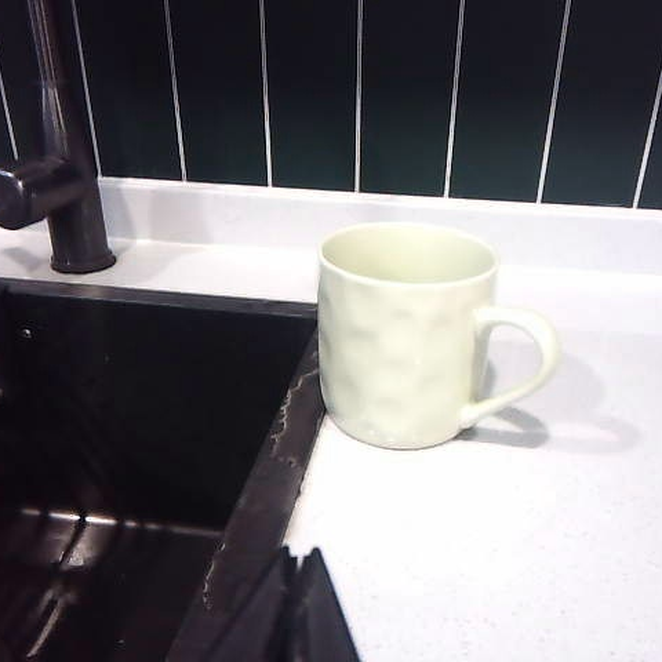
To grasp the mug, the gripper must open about 11.1 cm.
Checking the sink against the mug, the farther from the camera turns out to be the sink.
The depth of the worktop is 27.8 cm.
